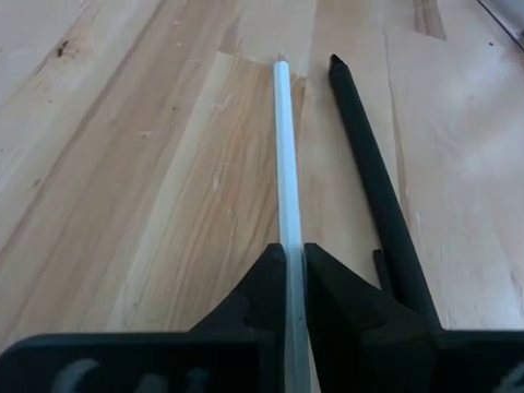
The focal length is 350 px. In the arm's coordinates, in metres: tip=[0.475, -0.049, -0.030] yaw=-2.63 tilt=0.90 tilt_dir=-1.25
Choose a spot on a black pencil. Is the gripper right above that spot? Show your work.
Black pencil: at (378, 178)
Going straight down, the gripper lands at: (291, 261)
Error right in the picture ≈ 0.016 m
Error up in the picture ≈ 0.015 m
Picture right, in the arm's axes = (cos(yaw), sin(yaw)) = (cos(-2.63), sin(-2.63)) = (-0.872, -0.490)
Picture up, in the arm's axes = (-sin(yaw), cos(yaw)) = (0.490, -0.872)
Move = error right × picture right + error up × picture up = 0.016 × (-0.872, -0.490) + 0.015 × (0.490, -0.872) = (-0.007, -0.021) m
New position = tip + move = (0.475, -0.049) + (-0.007, -0.021) = (0.468, -0.070) m
Distance to move = √((-0.007)² + (-0.021)²) = 0.022 m
Lined up (within 0.02 m)? 0.022 ≥ 0.02, so no
